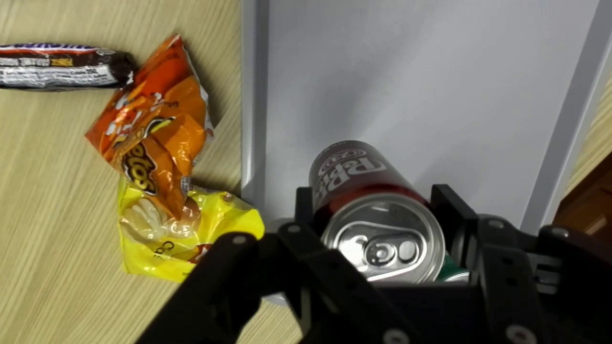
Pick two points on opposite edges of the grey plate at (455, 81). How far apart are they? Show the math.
Physical span ≈ 30.4 cm
Edges: (242, 115), (592, 116)
Span in the image = sqrt((592 - 242)^2 + (116 - 115)^2) = 350 px
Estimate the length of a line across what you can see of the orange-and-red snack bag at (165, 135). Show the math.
Physical span ≈ 8.7 cm
Edges: (127, 178), (205, 91)
Span in the image = sqrt((205 - 127)^2 + (178 - 91)^2) = 117 px
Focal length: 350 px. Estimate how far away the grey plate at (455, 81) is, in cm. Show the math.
Depth = focal length * physical span / span in the image = 350 * 30.4 / 350 = 30.4 cm
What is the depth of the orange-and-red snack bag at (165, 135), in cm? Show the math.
Depth = focal length * physical span / span in the image = 350 * 8.7 / 117 = 26.0 cm
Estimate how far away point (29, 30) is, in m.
0.275
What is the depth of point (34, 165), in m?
0.316
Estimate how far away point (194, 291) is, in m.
0.091
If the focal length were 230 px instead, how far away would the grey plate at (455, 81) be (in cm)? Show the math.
Depth = focal length * physical span / span in the image = 230 * 30.4 / 350 = 20.0 cm
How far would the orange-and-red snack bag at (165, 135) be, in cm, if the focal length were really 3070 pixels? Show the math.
Depth = focal length * physical span / span in the image = 3070 * 8.7 / 117 = 228.3 cm
